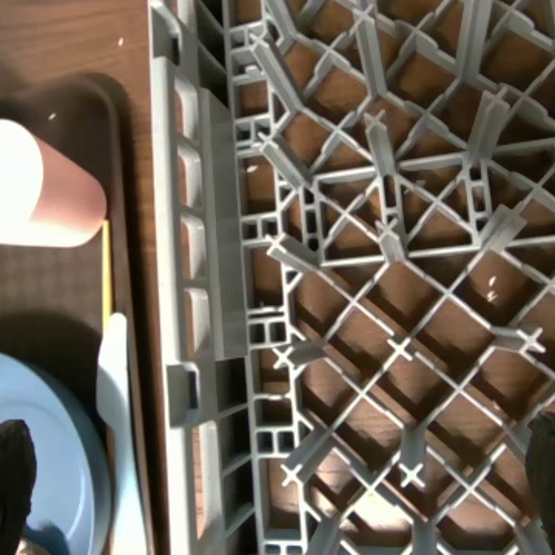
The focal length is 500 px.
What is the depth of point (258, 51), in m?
0.26
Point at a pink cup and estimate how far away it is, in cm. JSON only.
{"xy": [19, 195], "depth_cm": 30.0}
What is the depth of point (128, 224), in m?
0.37
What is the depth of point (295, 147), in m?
0.33
